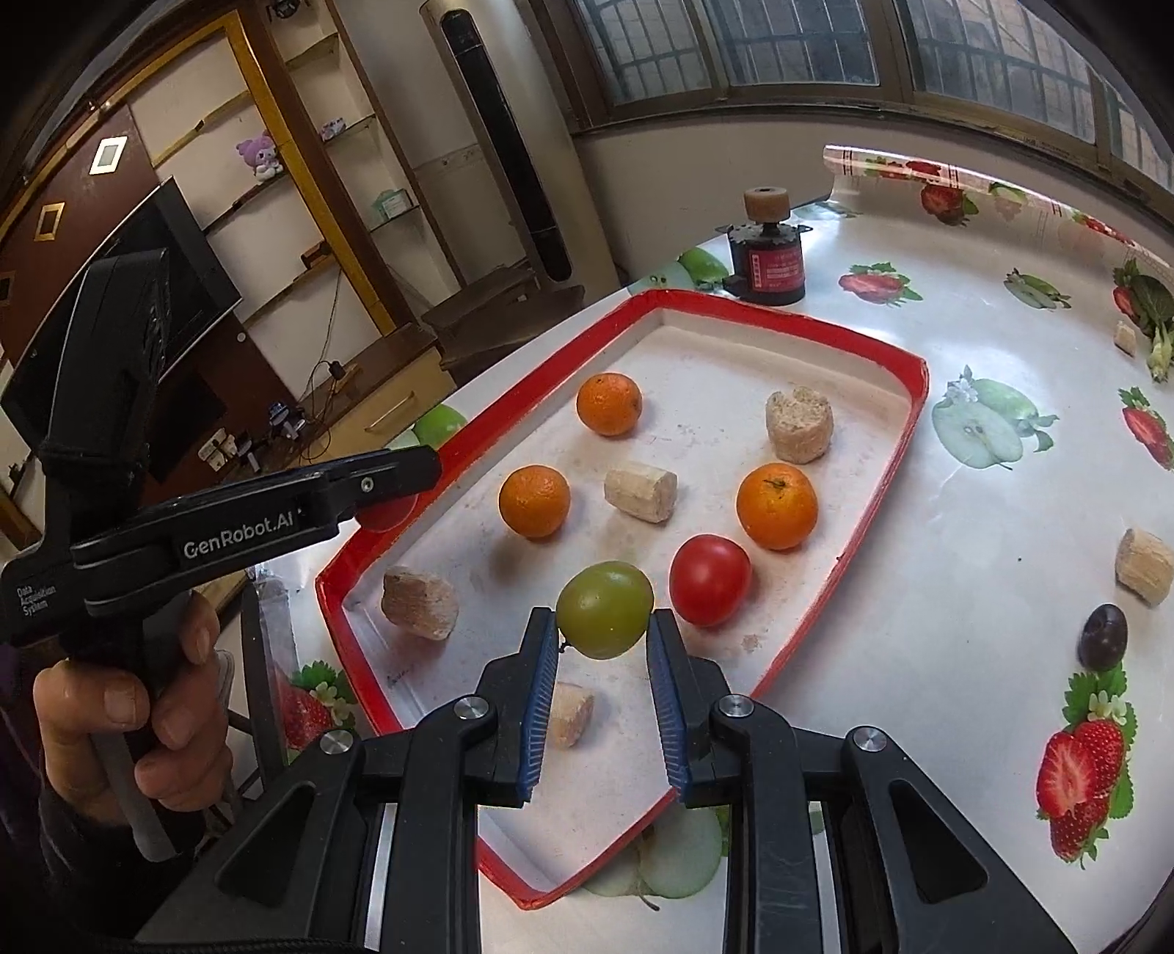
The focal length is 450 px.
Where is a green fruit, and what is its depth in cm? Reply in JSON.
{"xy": [604, 607], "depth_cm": 11.5}
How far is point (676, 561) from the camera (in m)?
0.168
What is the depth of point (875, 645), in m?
0.143
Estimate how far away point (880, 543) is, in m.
0.168
